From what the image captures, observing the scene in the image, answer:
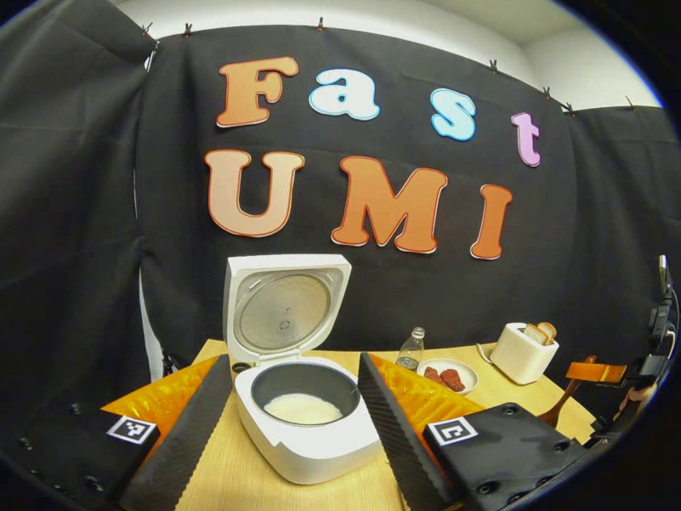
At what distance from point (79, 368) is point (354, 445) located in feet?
2.669

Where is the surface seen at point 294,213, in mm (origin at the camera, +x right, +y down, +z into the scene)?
(-143, -150, 842)

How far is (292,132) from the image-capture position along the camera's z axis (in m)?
0.781

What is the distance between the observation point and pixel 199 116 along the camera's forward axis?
72.6 cm

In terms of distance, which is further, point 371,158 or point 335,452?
point 371,158

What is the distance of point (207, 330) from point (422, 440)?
3.567ft

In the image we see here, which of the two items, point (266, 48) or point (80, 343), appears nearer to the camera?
point (80, 343)

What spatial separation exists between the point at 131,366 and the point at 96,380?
23.0cm

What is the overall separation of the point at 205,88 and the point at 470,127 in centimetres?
97.9

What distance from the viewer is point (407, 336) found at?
98.9cm

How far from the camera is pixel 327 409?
50.4cm

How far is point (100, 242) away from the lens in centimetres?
60.1

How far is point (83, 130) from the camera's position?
0.421 metres

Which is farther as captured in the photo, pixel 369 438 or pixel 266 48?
pixel 266 48

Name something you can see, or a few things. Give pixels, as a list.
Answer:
- pale wooden counter (277, 509)

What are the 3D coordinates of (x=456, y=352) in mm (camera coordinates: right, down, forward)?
(452, 410, 910)

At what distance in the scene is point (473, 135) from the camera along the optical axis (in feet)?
2.778

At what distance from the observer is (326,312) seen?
54.9cm
